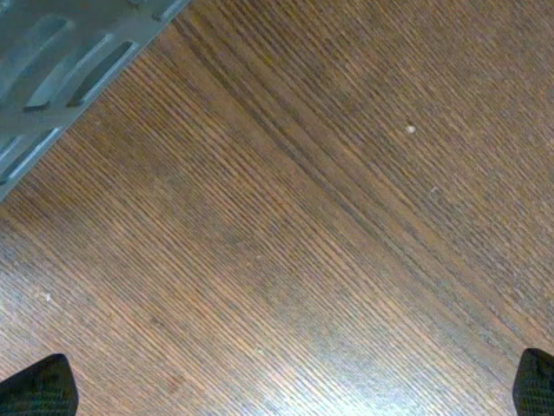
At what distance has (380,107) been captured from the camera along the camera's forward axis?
0.181 m

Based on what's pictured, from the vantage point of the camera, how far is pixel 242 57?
0.596 feet

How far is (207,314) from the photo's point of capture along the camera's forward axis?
0.202m

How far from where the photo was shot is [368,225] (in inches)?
7.47

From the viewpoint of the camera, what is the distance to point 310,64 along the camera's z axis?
0.180 meters

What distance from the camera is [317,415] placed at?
0.678 feet

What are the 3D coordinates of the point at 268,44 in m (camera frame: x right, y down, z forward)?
(-0.003, -0.065, 0.180)

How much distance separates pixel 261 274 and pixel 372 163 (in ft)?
0.220

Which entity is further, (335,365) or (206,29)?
(335,365)

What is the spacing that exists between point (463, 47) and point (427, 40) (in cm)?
1.5

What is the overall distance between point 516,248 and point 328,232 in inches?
3.19

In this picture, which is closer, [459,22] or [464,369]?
[459,22]

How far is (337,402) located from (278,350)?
0.124ft

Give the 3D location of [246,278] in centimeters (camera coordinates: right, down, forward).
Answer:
(-1.3, 3.1, 19.8)

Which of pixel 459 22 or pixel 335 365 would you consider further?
pixel 335 365

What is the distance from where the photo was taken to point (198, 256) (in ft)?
0.648

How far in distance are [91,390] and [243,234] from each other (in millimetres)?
106

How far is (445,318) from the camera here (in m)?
0.194

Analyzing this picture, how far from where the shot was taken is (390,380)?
0.201 meters

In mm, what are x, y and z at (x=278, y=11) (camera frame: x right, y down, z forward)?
(1, -77, 178)

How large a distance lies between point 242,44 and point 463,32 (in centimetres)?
8.7
